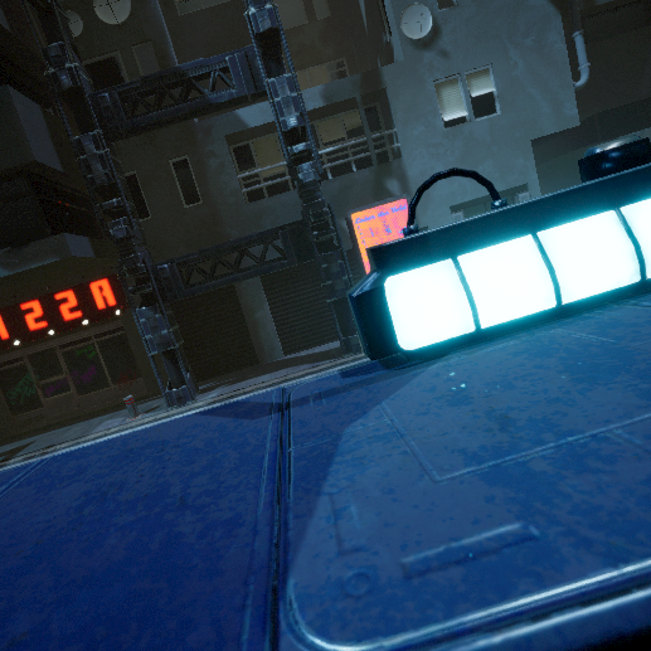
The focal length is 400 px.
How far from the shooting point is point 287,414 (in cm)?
124

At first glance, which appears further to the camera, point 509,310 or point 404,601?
point 509,310

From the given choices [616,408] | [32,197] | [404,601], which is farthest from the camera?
[32,197]

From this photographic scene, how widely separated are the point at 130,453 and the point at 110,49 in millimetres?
13101

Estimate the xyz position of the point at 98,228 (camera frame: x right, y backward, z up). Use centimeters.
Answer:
(-634, -1101, 269)

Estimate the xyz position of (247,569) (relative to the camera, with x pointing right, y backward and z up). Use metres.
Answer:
(-0.12, -0.61, -0.38)

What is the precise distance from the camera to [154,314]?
945cm

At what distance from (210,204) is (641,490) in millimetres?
11919

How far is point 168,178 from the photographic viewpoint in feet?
36.4

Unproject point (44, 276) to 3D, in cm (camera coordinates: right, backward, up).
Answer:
(-699, -973, 121)

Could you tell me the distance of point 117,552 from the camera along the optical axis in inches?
29.7

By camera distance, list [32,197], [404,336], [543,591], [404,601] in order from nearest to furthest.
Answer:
[543,591] < [404,601] < [404,336] < [32,197]

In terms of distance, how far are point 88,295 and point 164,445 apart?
11.6 m

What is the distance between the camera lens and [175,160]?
11.1 m

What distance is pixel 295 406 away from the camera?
1305 millimetres

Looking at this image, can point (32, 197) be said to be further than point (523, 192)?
No

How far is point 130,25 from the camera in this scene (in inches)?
415

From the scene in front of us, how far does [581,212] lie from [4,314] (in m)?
13.7

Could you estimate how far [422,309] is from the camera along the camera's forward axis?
1.35 m

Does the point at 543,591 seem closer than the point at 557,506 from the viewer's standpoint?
Yes

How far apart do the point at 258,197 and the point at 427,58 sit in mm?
6022

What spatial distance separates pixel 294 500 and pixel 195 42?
1488cm

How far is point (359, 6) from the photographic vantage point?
1343cm
